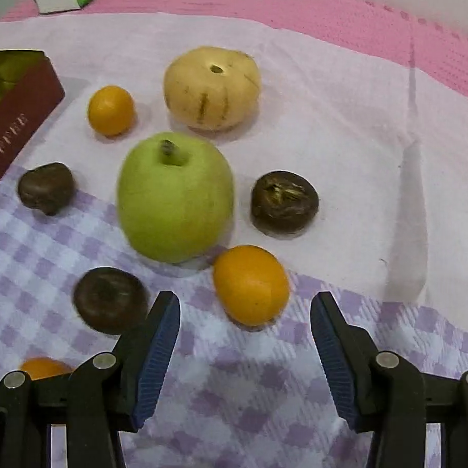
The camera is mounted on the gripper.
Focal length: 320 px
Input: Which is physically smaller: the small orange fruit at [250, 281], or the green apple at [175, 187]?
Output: The small orange fruit
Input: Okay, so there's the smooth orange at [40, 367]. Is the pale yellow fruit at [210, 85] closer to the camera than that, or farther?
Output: Farther
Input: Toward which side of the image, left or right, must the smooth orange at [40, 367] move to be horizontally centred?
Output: Right
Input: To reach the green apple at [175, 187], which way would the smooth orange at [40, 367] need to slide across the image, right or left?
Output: Right
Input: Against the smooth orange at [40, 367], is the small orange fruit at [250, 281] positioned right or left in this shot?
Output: Right
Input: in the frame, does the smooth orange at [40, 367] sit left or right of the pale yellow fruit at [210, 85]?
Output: Left
